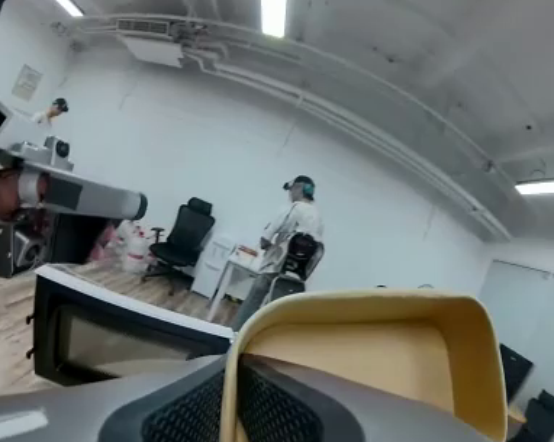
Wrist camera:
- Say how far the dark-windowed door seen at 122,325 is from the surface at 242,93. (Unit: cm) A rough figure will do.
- 350 cm.
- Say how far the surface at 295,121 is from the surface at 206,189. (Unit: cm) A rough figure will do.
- 159 cm.
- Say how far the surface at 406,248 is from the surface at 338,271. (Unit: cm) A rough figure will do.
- 111 cm.
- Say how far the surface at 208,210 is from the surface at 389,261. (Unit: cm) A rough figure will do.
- 264 cm.
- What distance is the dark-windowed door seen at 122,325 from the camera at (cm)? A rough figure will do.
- 28 cm.
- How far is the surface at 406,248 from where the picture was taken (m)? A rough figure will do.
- 3.07 m.
